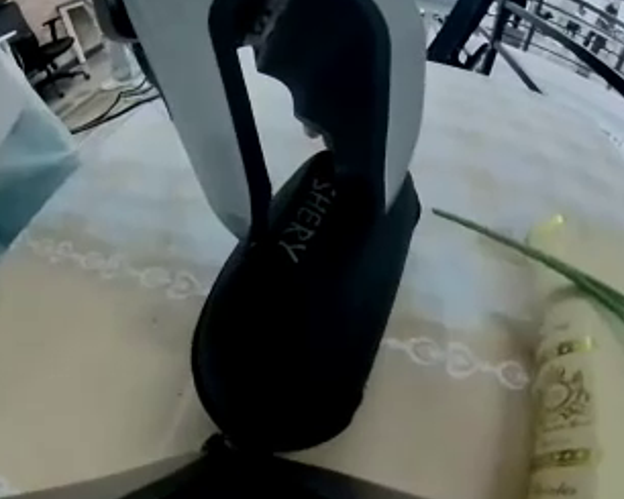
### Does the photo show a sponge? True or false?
False

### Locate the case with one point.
<292, 330>

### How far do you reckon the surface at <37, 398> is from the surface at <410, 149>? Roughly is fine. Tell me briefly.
The distance is about 21cm.

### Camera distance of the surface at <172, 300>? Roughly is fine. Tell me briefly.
The surface at <172, 300> sits about 15cm away.

